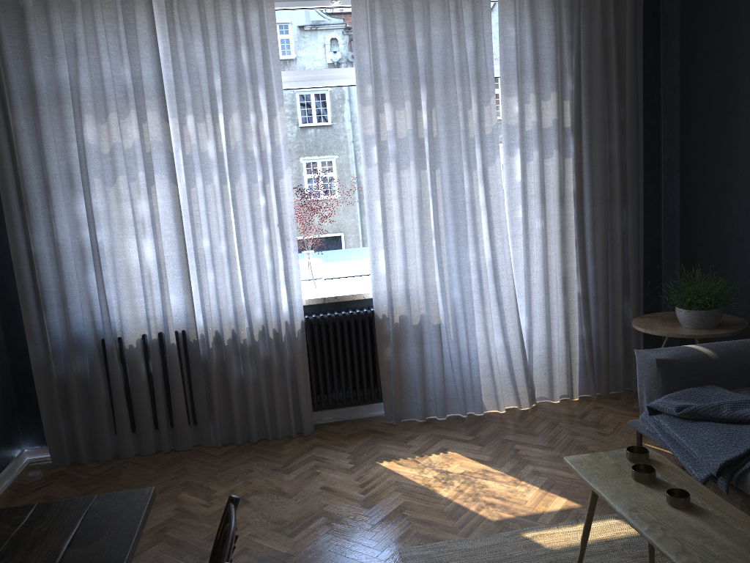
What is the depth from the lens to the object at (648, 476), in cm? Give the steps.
Opposite edges: (626, 447), (684, 508)
Actual size across the line of sight ≈ 26.2 cm
Apparent size = √((684 − 626)² + (508 − 447)²) = 84 px
Focal length ≈ 650 px
Distance from the camera = focal length × actual size ÷ apparent size = 650 × 26.2 ÷ 84 = 202.7 cm
